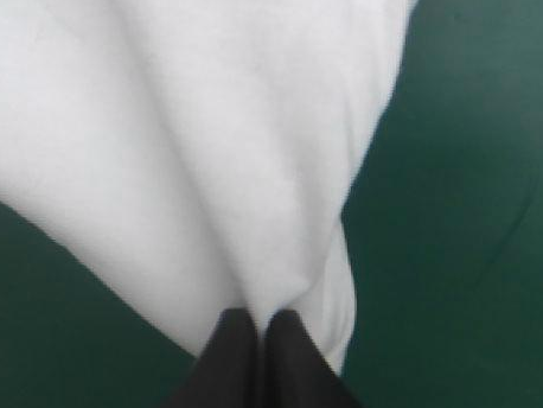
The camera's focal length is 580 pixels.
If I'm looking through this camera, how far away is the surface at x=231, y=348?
Seen from the camera, the surface at x=231, y=348 lies at a depth of 3.9 inches.
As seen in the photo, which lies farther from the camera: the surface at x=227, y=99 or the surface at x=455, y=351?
In this photo, of the surface at x=227, y=99 and the surface at x=455, y=351, the more distant one is the surface at x=455, y=351.
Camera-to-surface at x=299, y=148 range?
The distance from the camera to the surface at x=299, y=148 is 5.3 inches.
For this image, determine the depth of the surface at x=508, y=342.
Seen from the camera, the surface at x=508, y=342 lies at a depth of 7.1 inches.
